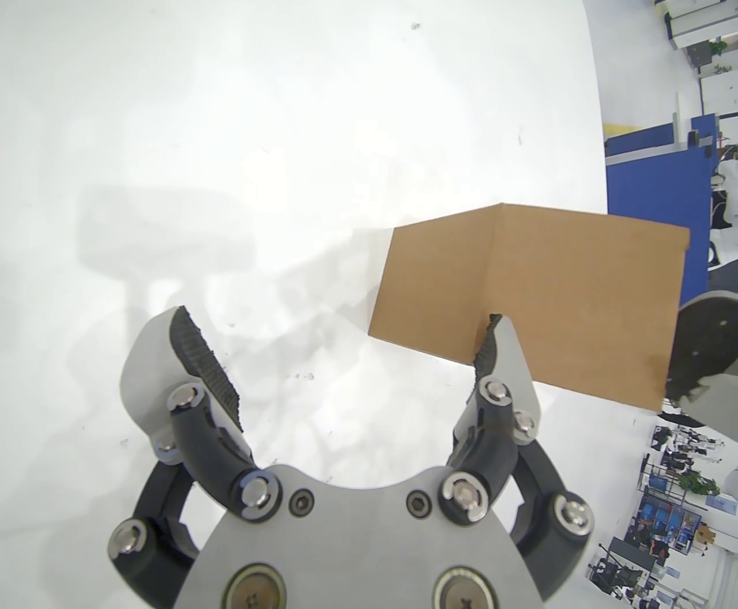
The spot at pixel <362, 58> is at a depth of 17 centimeters.
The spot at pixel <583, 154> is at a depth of 38 centimeters.
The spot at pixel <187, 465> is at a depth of 6 centimeters.
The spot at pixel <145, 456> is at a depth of 13 centimeters.
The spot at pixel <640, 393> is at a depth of 11 centimeters.
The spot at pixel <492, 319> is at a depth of 12 centimeters.
